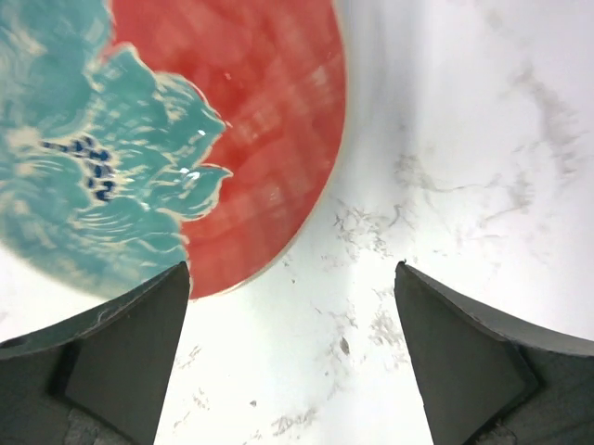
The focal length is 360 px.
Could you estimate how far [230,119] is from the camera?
184 mm

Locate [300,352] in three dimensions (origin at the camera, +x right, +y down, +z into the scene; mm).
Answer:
(3, 88, 247)

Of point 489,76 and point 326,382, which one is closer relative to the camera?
point 489,76

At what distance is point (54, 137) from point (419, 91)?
0.671 feet

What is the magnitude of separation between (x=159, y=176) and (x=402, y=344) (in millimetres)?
184

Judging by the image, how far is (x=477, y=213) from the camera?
21.6 centimetres

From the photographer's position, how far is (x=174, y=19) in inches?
6.95

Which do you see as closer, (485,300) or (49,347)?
(49,347)

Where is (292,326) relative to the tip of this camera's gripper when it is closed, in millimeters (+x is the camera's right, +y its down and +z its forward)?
(0, 49, 94)

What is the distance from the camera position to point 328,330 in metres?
0.241

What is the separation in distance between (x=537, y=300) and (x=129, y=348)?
0.234 m

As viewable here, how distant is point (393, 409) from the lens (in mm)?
250

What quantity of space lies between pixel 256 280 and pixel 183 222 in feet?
0.219

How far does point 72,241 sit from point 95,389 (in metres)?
0.147

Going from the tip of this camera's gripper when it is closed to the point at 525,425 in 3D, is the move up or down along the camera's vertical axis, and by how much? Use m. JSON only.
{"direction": "down", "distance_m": 0.018}

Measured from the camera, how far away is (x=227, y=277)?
7.36 inches

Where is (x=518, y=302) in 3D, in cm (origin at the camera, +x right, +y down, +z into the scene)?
(14.0, 5.0, 22.5)

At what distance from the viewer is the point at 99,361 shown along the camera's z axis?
82 millimetres

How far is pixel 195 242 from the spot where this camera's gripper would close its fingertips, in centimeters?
7.0

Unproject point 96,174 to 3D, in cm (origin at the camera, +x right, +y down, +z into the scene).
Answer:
(-11.0, -2.7, 19.9)

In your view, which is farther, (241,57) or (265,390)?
(265,390)

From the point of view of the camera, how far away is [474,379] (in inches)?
3.28

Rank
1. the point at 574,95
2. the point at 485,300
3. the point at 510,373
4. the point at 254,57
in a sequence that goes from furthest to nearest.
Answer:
1. the point at 485,300
2. the point at 574,95
3. the point at 254,57
4. the point at 510,373

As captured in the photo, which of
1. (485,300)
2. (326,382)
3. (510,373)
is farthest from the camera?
(326,382)

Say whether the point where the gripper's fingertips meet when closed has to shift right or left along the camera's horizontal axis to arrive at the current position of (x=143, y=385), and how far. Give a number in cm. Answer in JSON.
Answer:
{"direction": "left", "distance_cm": 4.2}

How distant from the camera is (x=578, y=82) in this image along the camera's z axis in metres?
0.196

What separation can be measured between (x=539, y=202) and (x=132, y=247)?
9.28 inches
